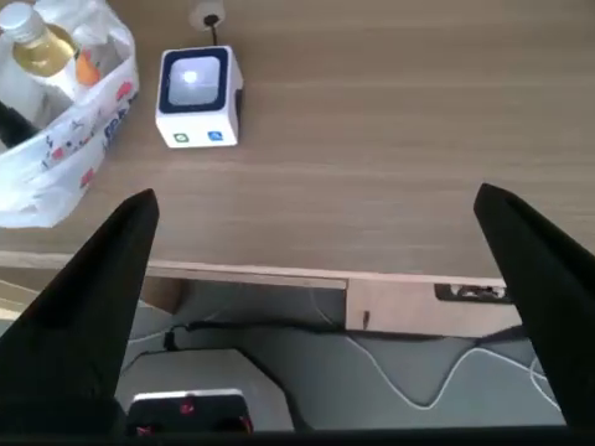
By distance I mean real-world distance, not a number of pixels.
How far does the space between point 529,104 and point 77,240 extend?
1.926 feet

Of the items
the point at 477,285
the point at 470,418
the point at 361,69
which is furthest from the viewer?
the point at 470,418

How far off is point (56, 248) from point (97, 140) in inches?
5.59

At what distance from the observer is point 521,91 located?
1.707ft

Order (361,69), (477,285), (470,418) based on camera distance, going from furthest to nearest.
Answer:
1. (470,418)
2. (361,69)
3. (477,285)

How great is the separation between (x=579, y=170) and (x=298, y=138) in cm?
33.2

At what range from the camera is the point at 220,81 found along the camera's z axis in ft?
1.597

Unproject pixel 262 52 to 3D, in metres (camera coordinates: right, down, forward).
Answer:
(-0.051, -0.246, 0.580)

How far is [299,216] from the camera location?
1.571ft

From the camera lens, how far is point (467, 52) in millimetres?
549

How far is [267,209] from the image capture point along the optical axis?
0.484m

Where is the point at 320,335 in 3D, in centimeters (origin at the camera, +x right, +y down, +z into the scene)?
(6.3, 31.6, 114.0)

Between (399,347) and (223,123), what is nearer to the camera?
(223,123)

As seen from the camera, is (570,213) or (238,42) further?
(238,42)

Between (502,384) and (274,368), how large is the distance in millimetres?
606

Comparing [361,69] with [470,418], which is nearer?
[361,69]

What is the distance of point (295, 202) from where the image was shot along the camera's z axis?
19.13 inches

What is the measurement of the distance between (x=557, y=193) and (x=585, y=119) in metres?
0.112

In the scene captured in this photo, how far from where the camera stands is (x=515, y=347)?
3.645 ft

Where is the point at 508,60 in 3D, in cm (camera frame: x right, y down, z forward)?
(27.8, -21.5, 53.9)

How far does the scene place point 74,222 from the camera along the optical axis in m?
0.497

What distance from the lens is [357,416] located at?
1.073 m

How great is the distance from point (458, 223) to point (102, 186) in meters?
0.440
